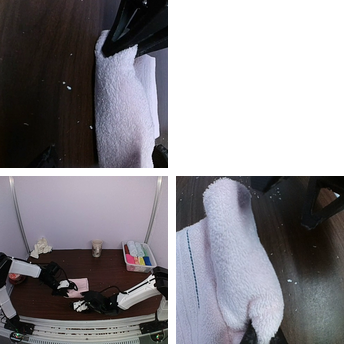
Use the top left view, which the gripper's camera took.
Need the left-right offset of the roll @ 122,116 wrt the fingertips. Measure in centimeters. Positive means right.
+1.5
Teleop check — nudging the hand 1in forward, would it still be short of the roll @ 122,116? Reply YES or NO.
YES
